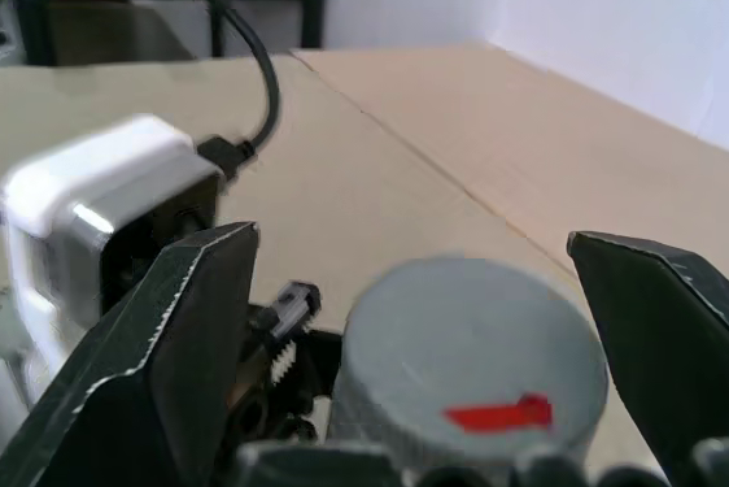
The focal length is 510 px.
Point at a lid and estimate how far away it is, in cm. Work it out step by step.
Location: (467, 366)
Opposite edges: (342, 344), (607, 395)
Size in pixels = √((607 - 342)² + (395 - 344)²) = 270 px
Actual size ≈ 4.5 cm
Depth = focal length × actual size / size in pixels = 510 × 4.5 / 270 = 8.5 cm
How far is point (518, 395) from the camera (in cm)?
8.7
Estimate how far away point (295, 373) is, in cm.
16.4
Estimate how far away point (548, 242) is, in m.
0.411
